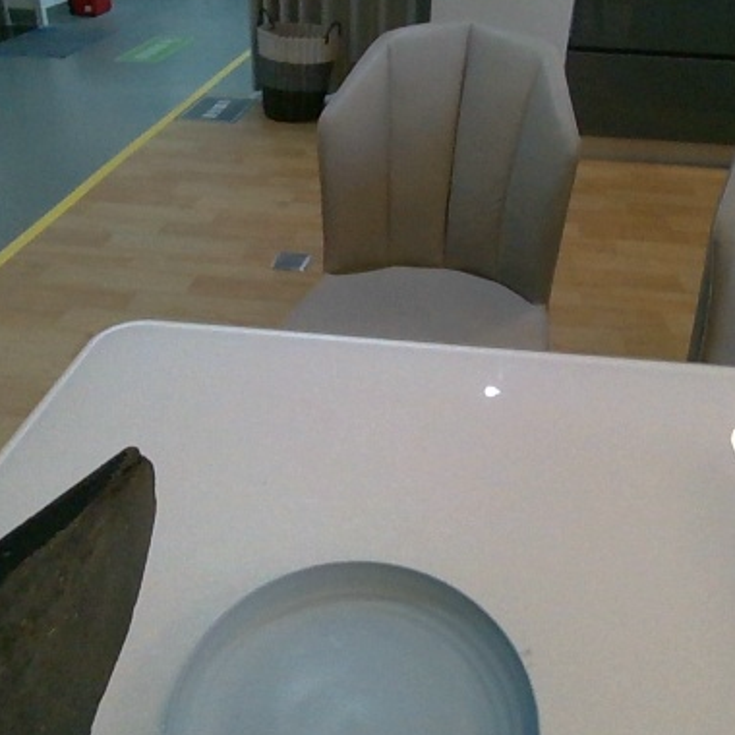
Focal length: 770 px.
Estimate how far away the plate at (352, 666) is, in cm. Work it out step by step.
Real span ≈ 19.5 cm
Edges: (186, 667), (523, 667)
Span in pixels = 523 − 186 = 337 px
Distance from the camera = focal length × real span ÷ span in pixels = 770 × 19.5 ÷ 337 = 44.6 cm
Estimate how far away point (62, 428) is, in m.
0.658
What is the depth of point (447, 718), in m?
0.430
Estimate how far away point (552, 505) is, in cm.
58.9
